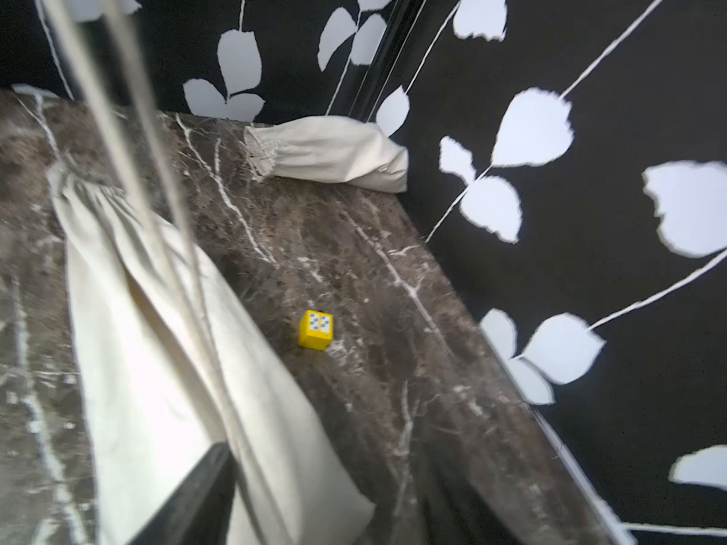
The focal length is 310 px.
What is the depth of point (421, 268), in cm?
49.0
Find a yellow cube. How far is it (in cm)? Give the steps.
Location: (317, 323)
Endpoints: (299, 327), (333, 333)
Apparent span = sqrt((333 - 299)^2 + (333 - 327)^2) = 35 px
Physical span ≈ 3.6 cm
Depth = focal length * physical span / apparent span = 310 * 3.6 / 35 = 31.9 cm
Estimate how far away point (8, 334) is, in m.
0.246
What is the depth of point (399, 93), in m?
0.583
